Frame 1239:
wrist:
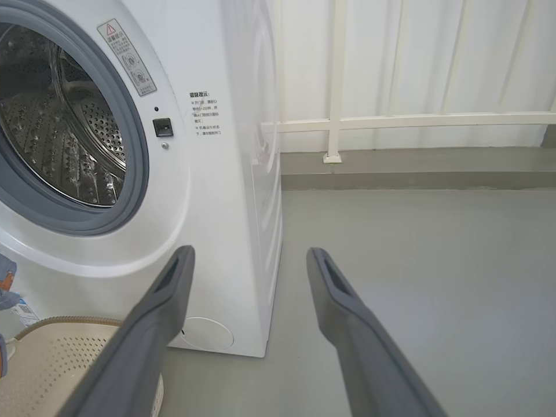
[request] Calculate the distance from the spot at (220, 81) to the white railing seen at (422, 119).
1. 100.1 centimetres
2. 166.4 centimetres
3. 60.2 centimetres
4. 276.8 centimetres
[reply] 1
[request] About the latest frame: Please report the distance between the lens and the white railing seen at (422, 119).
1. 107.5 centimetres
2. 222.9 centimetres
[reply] 1
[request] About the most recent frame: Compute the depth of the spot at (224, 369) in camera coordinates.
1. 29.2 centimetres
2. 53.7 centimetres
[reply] 2
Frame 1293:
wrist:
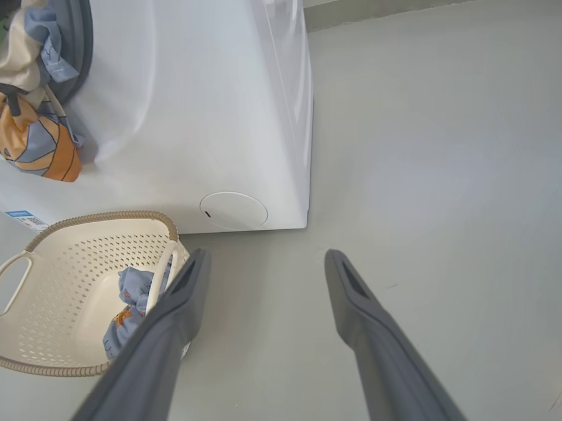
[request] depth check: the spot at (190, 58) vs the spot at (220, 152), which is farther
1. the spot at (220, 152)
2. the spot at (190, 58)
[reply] 1
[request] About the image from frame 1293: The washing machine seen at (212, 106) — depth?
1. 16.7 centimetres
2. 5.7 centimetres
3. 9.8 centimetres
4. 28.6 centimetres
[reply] 4
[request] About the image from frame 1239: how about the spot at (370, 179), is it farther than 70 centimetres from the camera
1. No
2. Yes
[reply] 2
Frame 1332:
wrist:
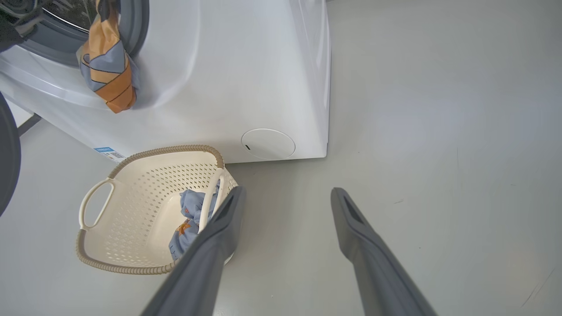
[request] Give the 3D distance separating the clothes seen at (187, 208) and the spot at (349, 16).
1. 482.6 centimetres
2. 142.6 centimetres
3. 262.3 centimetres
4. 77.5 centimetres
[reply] 4
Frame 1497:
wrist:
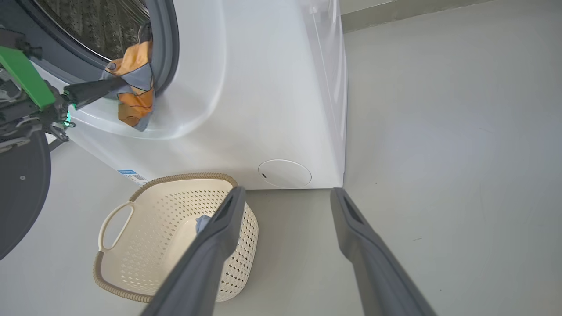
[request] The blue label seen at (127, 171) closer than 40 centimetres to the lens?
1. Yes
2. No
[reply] 2
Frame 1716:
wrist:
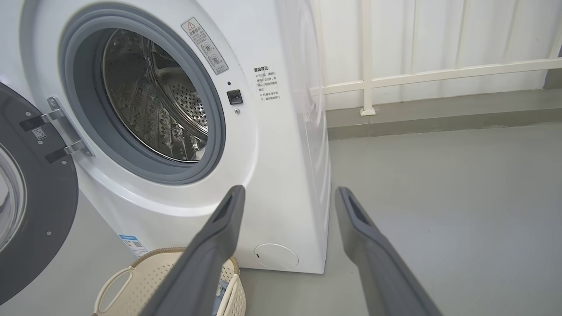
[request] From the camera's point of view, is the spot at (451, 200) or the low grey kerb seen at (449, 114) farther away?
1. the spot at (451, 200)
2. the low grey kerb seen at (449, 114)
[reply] 2
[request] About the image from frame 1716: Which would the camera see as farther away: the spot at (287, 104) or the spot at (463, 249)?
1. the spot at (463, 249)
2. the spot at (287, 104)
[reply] 1
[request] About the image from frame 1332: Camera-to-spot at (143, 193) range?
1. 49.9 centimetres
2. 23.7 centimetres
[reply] 1
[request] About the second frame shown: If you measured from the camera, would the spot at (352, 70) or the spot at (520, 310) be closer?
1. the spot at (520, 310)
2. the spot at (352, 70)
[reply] 1
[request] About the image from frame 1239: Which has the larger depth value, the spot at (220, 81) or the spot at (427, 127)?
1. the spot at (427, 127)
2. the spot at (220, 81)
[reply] 1
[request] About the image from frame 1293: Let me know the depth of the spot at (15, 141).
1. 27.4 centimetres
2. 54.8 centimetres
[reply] 1
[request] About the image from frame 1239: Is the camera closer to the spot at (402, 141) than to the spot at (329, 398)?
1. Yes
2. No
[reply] 2
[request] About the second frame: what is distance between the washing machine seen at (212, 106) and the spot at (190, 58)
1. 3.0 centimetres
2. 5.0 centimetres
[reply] 2
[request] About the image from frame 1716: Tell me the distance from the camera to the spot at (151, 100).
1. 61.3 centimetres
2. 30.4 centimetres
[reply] 1
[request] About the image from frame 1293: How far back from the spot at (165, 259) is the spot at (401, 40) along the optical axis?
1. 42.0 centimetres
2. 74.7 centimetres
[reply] 1
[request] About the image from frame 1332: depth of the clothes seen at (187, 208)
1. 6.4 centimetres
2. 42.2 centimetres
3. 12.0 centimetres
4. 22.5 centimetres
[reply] 2
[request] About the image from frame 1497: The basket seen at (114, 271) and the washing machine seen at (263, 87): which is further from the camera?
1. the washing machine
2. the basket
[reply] 2
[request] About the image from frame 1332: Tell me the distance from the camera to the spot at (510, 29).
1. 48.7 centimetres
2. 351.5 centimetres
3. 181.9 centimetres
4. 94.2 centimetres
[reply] 1
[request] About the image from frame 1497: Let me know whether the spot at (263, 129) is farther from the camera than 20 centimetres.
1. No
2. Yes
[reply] 2
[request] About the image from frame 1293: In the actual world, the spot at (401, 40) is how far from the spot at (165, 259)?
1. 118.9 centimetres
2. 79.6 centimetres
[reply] 2
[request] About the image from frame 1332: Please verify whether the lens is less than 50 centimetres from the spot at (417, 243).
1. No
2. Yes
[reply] 2
